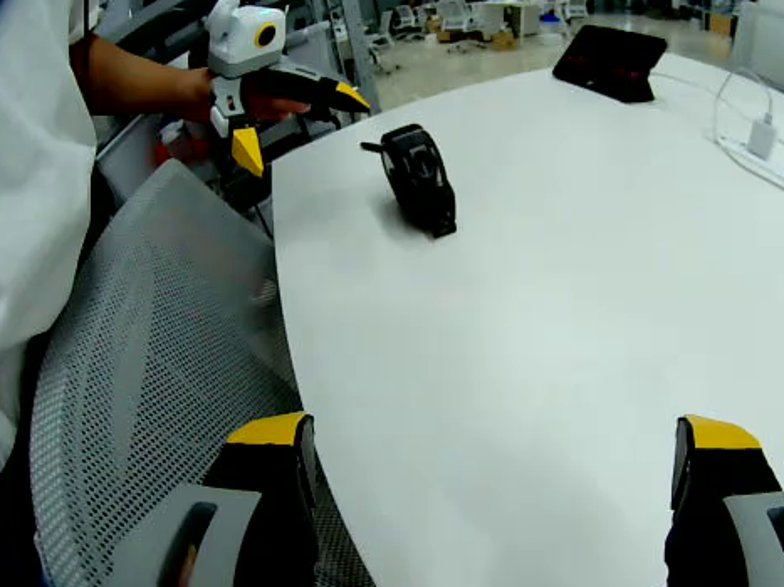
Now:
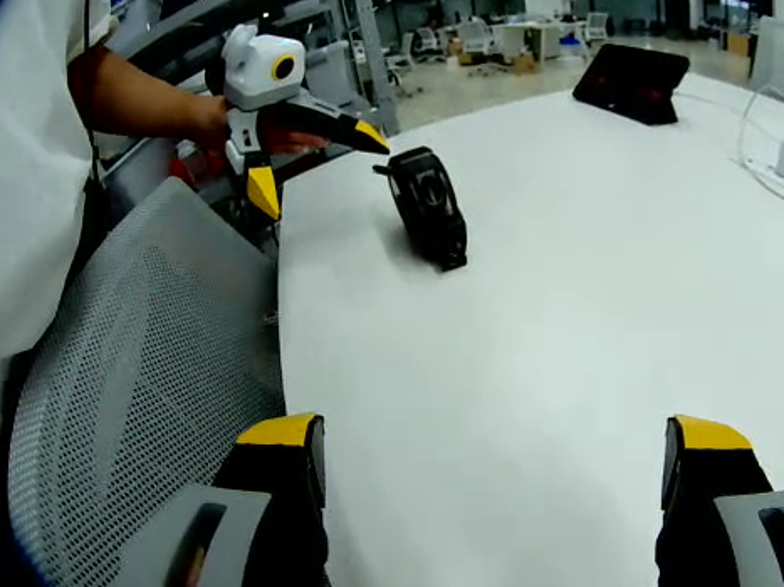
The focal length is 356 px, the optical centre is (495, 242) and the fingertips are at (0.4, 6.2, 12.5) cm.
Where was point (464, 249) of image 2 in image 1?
[454, 218]
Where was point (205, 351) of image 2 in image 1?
[212, 327]
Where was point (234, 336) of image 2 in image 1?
[238, 312]
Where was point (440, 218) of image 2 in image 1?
[432, 189]
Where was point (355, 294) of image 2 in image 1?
[349, 265]
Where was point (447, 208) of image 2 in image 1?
[438, 180]
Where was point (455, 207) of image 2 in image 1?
[445, 179]
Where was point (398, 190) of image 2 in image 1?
[391, 164]
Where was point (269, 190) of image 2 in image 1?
[254, 150]
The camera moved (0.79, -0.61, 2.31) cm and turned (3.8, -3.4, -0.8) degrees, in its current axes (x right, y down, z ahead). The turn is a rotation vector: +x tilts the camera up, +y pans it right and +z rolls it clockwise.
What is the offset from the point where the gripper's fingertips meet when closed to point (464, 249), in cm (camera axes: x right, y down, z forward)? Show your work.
In image 1: (454, 218)
Lens distortion: too large to triangulate
Depth ≈ 29.9 cm
Right of the camera = (x − centre x) × depth ÷ focal length = (464 − 495) × 29.9 ÷ 356 = -2.6 cm
Down from the camera = (y − centre y) × depth ÷ focal length = (249 − 242) × 29.9 ÷ 356 = 0.6 cm
From the fingertips = (right, down, depth) − fingertips = (-2.6, 0.6, 29.9) − (0.4, 6.2, 12.5) = (-3.0, -5.6, 17.4) cm
Between the fingers? no
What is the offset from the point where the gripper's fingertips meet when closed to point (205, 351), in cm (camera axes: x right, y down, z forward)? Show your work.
In image 1: (212, 327)
Lens distortion: too large to triangulate
Depth ≈ 19.0 cm
Right of the camera ≈ -21.5 cm
Down from the camera ≈ 8.1 cm
From the fingertips = (right, down, depth) − fingertips = (-21.5, 8.1, 19.0) − (0.4, 6.2, 12.5) = (-21.9, 1.9, 6.5) cm
Between the fingers? no
